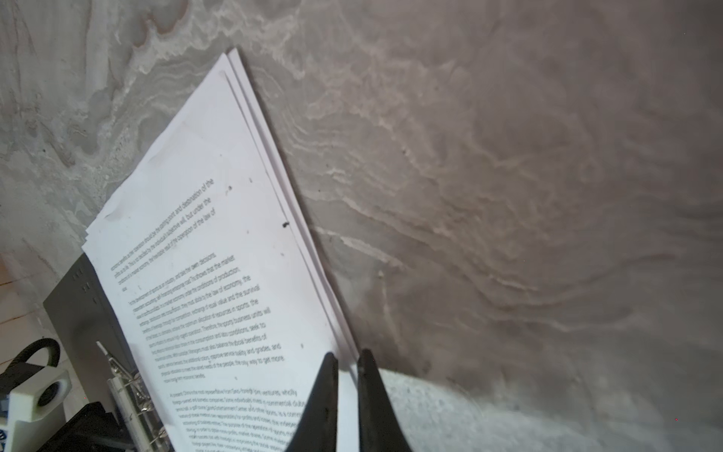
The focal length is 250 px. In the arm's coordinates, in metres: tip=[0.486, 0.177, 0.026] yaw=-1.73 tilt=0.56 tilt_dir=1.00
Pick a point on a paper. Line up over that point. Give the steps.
Paper: at (199, 245)
Where the gripper would land: (350, 354)
Error right in the picture ~ -0.089 m
Error up in the picture ~ 0.028 m
Picture right, in the arm's axes = (cos(yaw), sin(yaw)) = (cos(-1.73), sin(-1.73)) = (-0.159, -0.987)
Picture up, in the arm's axes = (-sin(yaw), cos(yaw)) = (0.987, -0.159)
Move = error right * picture right + error up * picture up = -0.089 * (-0.159, -0.987) + 0.028 * (0.987, -0.159) = (0.042, 0.083) m
Goal = tip + move = (0.486, 0.177) + (0.042, 0.083) = (0.528, 0.260) m
Distance to move = sqrt(0.042**2 + 0.083**2) = 0.093 m
Lined up already (within 0.02 m)? 0.093 >= 0.02, so no
